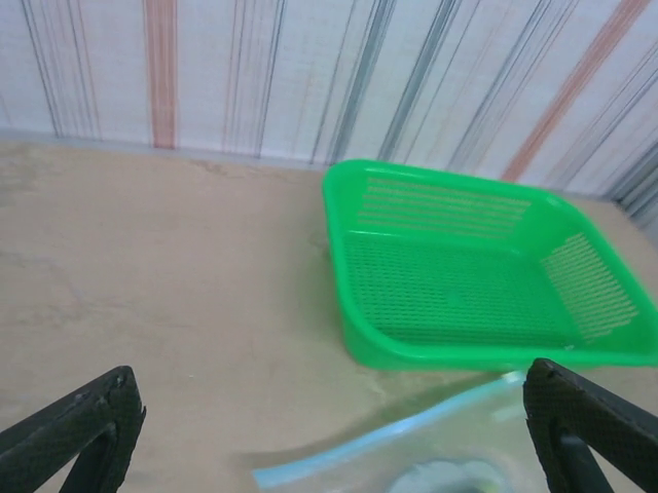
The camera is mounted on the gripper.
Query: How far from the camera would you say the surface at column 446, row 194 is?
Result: 527 mm
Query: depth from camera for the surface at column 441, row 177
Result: 515 mm
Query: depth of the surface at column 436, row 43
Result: 543 mm
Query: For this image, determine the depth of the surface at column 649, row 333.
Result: 431 mm
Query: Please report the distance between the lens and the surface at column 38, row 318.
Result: 360 mm
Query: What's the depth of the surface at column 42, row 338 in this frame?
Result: 350 mm
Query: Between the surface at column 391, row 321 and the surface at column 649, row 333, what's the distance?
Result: 278 mm
